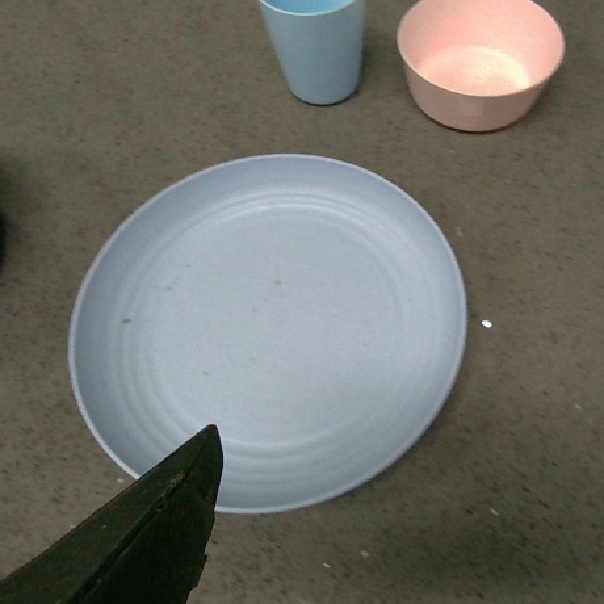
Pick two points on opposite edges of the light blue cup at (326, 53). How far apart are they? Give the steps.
Physical span ≈ 6.1 cm
Edge pixels: (276, 53), (361, 53)
Span in the image = 361 − 276 = 85 px
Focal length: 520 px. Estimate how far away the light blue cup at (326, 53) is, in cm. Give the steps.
Depth = focal length × physical span ÷ span in the image = 520 × 6.1 ÷ 85 = 37.3 cm
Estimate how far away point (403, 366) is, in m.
0.300
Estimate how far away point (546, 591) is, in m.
0.256
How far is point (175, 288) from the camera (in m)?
0.327
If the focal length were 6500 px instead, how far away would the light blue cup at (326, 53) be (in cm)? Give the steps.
Depth = focal length × physical span ÷ span in the image = 6500 × 6.1 ÷ 85 = 466.5 cm
